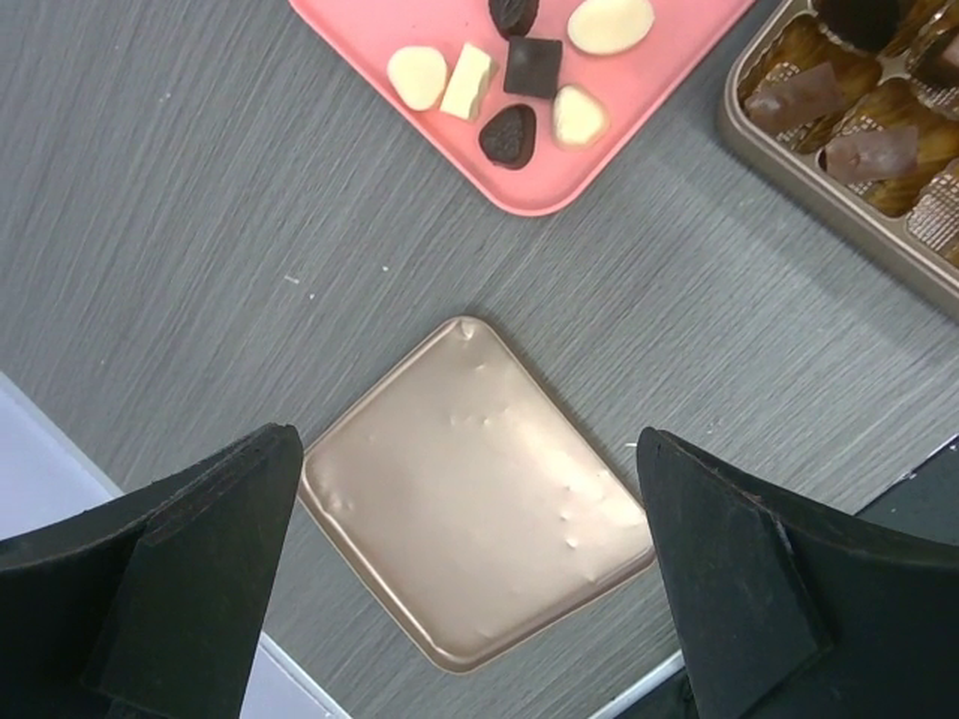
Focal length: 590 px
Along the tool's pointing axis, how far past the tip is the tray located at (364, 30)?
(A) 17.4 centimetres
(B) 27.2 centimetres
(B)
